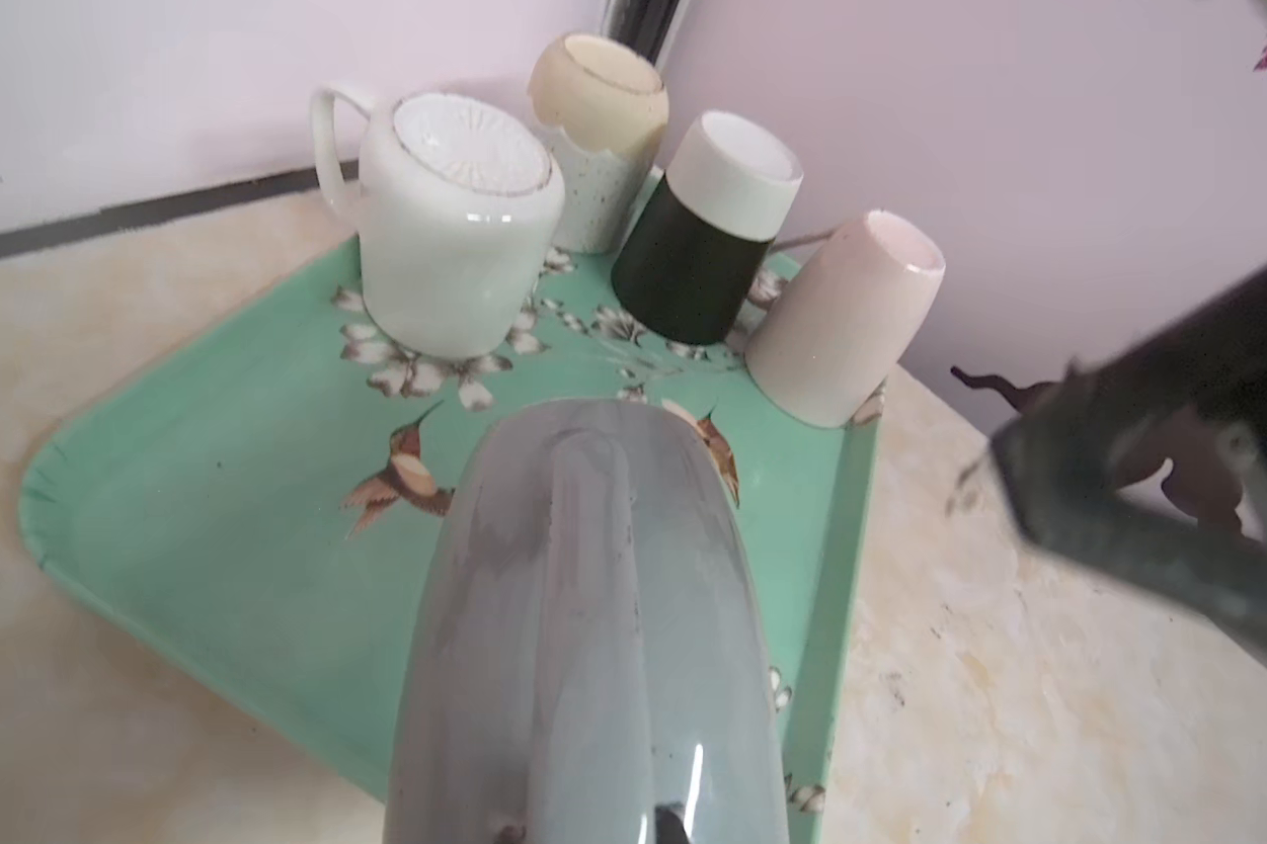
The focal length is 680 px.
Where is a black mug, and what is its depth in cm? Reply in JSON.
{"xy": [717, 207], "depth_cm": 37.4}
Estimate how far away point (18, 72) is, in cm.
30.6
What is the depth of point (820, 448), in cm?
41.6
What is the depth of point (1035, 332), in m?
0.519
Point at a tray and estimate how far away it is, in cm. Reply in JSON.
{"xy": [211, 519], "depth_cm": 25.8}
